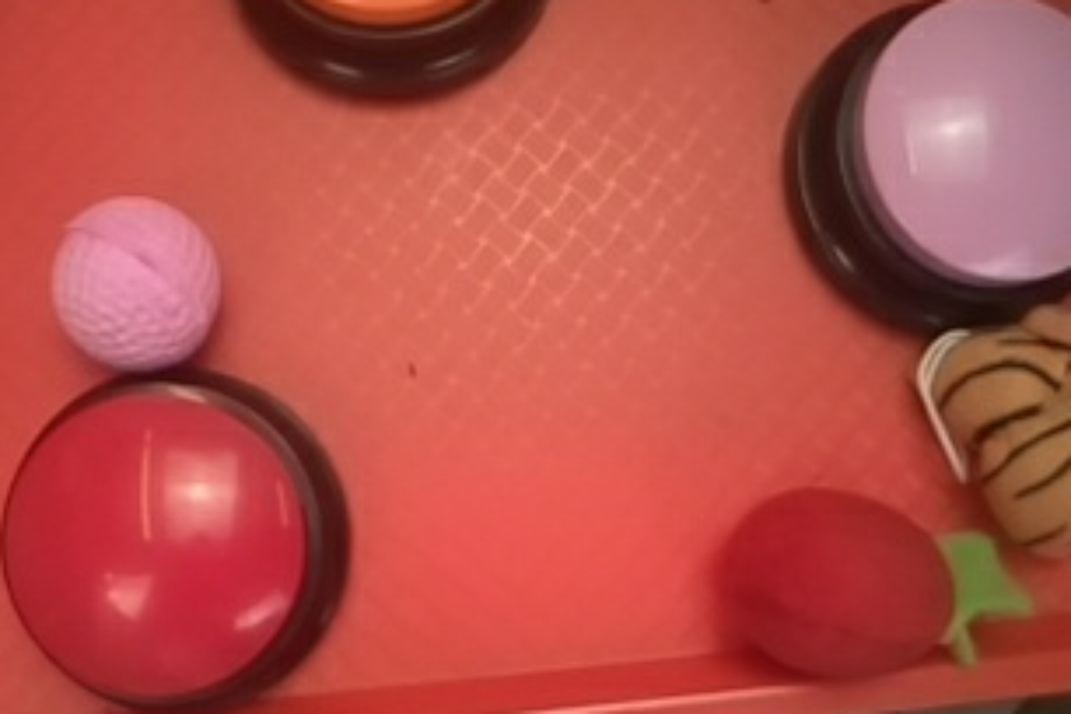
relative to the small light-pink dimpled ball at 134,285, is the pink button at 988,145 down or up in the photo
Answer: up
Is the width of the small light-pink dimpled ball at 134,285 smaller than 2.1cm?
Answer: No.
Is the fuzzy red ball at 834,582 thinner than 7cm across?
Answer: Yes.
